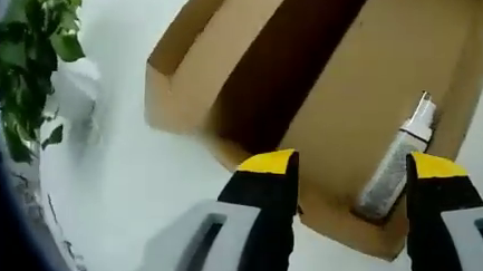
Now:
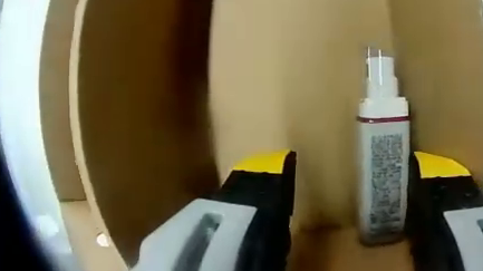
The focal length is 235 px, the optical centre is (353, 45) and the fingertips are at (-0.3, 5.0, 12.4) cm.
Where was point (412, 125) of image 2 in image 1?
[427, 148]
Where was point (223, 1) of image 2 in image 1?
[348, 40]
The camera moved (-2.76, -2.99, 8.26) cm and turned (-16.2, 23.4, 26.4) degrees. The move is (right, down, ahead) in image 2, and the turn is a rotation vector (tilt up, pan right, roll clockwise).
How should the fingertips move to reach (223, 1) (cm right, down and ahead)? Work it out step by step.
Match in image 1: (348, 40)
Lens distortion: too large to triangulate
Estimated depth ≈ 14.0 cm
Right of the camera ≈ -8.8 cm
Down from the camera ≈ -3.0 cm
Offset = (right, down, depth) − fingertips = (-8.8, -3.0, 14.0) − (-0.3, 5.0, 12.4) = (-8.5, -8.0, 1.6) cm
Is that point where the fingertips would close? no
